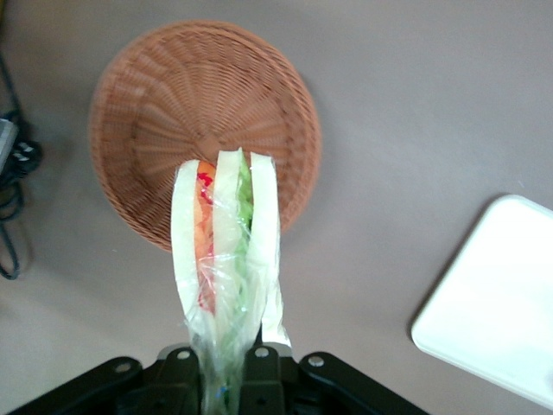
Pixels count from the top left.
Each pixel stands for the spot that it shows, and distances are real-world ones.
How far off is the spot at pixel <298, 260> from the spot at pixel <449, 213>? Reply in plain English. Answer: The straight-line distance between the spot at pixel <449, 213> and the spot at pixel <298, 260> is 227mm.
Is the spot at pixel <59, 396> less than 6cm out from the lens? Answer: No
